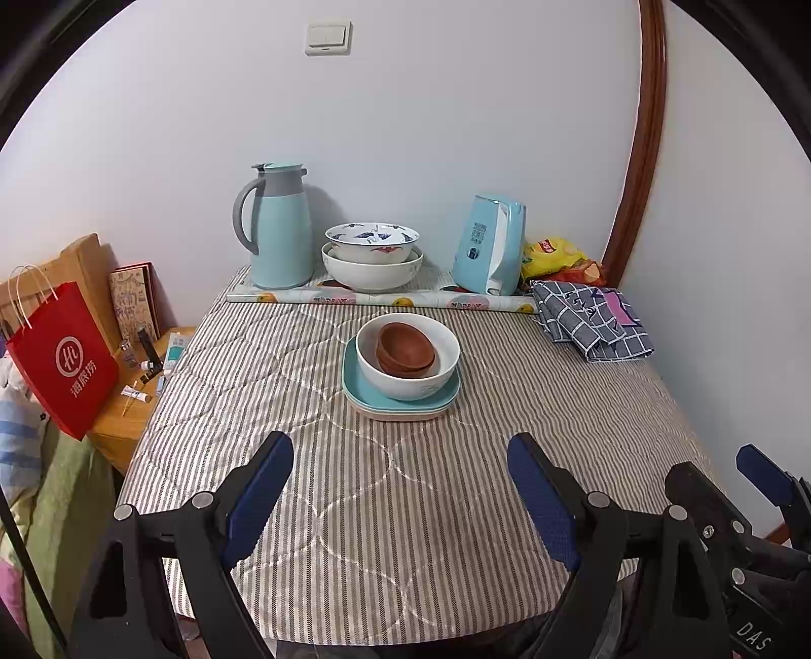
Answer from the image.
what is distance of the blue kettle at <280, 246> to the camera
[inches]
20.5 inches

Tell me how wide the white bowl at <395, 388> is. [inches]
4.7 inches

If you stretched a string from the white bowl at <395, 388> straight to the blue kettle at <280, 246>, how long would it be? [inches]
14.5 inches

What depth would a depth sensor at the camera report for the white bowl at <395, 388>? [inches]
13.2 inches

